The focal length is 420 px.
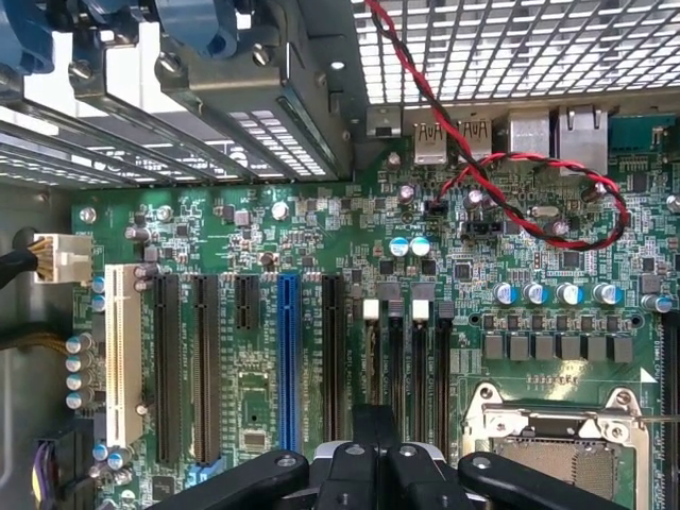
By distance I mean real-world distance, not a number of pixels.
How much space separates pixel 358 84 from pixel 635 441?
0.184 metres

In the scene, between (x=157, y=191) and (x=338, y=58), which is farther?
(x=157, y=191)

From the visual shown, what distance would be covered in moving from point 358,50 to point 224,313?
137 millimetres

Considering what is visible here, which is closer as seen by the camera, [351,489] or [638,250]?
[351,489]

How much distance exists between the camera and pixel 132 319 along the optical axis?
0.654 feet

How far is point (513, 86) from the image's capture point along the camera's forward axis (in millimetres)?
138

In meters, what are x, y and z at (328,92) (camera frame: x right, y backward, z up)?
(-0.003, -0.141, 0.057)

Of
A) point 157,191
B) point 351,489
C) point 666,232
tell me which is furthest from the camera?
point 157,191

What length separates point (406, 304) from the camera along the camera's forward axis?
19.0cm

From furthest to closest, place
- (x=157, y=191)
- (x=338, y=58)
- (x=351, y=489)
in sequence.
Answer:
(x=157, y=191), (x=338, y=58), (x=351, y=489)

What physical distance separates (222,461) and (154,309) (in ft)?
0.264

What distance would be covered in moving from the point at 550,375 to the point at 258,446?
0.455 feet

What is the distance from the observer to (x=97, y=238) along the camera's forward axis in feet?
0.691

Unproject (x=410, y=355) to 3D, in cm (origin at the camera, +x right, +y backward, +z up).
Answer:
(3.2, -18.9, -4.3)

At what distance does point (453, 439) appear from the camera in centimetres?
18.7

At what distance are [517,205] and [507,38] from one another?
9.1cm

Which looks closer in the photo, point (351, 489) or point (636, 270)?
point (351, 489)

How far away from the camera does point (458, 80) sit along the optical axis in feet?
0.436

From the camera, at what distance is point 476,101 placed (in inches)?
5.92

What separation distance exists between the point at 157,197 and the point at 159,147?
7.4 cm

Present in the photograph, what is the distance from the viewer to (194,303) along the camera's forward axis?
19.4cm

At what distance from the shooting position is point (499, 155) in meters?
0.134

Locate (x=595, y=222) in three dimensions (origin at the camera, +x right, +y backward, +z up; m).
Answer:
(0.111, -0.179, 0.016)
